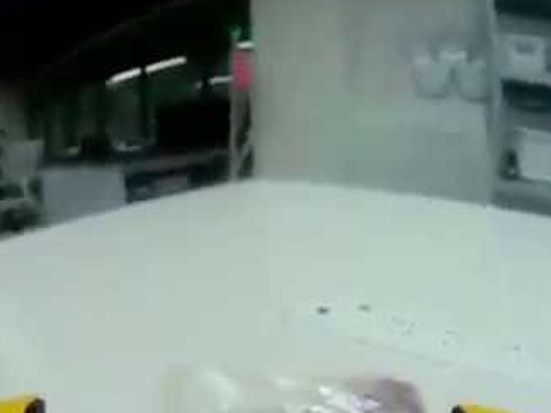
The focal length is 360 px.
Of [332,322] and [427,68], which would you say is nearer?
[332,322]

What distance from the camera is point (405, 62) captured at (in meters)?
2.338

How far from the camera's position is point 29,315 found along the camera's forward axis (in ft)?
0.868

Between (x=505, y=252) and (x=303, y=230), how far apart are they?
30.0 centimetres

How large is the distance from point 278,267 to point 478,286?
221 mm

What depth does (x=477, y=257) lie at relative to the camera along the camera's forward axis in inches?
15.84

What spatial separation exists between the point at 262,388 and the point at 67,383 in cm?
13.1

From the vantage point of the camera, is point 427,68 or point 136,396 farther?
point 427,68

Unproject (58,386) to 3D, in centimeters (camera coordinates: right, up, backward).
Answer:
(-14.1, -11.7, -18.0)

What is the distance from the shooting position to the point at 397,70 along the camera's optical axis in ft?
7.863

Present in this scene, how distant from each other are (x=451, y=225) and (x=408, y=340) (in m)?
0.377

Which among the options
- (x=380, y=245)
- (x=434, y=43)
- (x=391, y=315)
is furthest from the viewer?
(x=434, y=43)

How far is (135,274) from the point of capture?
368mm

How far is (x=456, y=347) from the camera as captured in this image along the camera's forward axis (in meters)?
0.227

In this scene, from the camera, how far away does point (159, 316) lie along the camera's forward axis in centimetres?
28.1

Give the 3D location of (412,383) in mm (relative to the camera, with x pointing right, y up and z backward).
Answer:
(89, -109, -194)

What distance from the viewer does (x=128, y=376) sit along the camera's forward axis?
0.662 feet

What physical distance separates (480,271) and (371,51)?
2522mm

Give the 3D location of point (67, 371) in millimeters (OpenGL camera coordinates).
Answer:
(-143, -113, -197)

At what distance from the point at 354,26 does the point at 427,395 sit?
2852 mm

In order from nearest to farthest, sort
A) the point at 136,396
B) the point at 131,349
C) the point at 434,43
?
the point at 136,396 < the point at 131,349 < the point at 434,43

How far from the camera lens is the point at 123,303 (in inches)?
11.90
